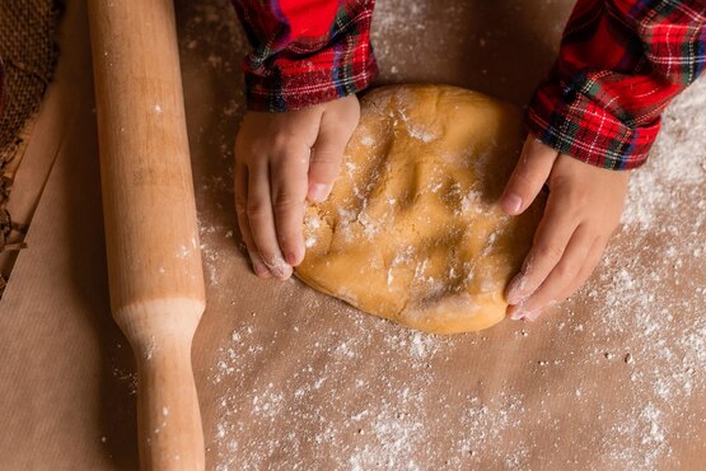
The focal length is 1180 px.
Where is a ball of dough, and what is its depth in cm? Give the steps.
Pixel: (422, 210)
Endpoints: (394, 320), (458, 88)
Apparent size = sqrt((458 - 394)**2 + (320 - 88)**2) = 241 px
True size ~ 15.5 cm
Distance from the camera = focal length * true size / apparent size = 1180 * 15.5 / 241 = 75.9 cm
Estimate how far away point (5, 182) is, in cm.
79.1
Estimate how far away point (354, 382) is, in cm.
76.3
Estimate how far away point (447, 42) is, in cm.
84.9
